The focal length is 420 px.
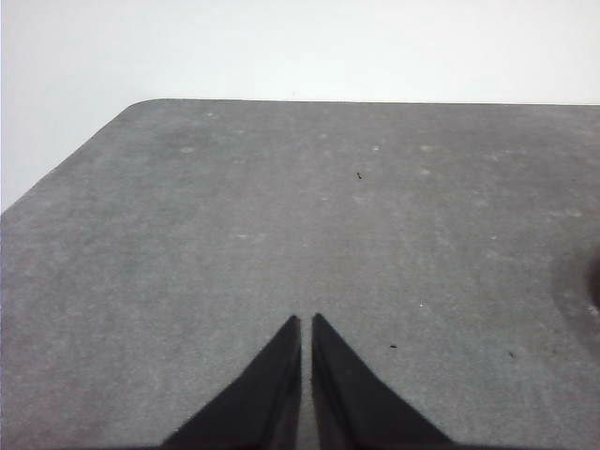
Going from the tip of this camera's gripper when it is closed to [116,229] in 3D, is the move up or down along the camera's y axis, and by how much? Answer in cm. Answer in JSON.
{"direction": "up", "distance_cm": 2.6}

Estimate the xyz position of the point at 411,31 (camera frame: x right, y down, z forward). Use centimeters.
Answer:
(15.5, -29.0, 63.8)

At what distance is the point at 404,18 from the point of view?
628 millimetres

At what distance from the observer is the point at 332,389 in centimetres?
8.3

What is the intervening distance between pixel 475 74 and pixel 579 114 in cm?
17.1

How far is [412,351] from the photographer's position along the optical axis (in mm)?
268

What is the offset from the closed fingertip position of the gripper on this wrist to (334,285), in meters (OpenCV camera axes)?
(0.019, 0.015, 0.195)

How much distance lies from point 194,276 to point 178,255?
0.032 m

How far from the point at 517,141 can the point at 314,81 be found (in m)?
0.310

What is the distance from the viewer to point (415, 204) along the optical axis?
421 mm

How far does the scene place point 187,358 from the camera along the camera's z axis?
0.854ft

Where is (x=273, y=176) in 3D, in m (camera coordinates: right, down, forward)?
(-0.037, -0.054, 0.466)

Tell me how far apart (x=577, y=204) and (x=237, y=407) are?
17.69 inches

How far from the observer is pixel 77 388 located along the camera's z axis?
0.793 ft

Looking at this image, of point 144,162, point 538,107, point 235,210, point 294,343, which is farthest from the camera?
point 538,107

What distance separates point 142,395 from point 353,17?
0.580m

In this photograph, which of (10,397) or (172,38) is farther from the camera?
(172,38)

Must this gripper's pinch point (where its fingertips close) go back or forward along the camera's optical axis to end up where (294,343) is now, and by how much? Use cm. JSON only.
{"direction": "back", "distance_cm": 2.0}

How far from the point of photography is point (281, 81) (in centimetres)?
67.2

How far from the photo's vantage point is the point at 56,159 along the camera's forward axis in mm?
738

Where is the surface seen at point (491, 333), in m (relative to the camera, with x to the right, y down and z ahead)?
(0.121, 0.071, 0.281)

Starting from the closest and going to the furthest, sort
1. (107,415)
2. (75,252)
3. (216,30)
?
(107,415) < (75,252) < (216,30)

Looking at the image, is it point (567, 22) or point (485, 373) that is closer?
point (485, 373)

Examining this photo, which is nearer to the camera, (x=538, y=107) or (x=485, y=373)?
(x=485, y=373)

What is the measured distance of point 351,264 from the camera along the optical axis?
0.339 meters

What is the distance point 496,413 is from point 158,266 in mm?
251

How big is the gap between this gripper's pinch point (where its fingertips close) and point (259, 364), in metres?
0.032
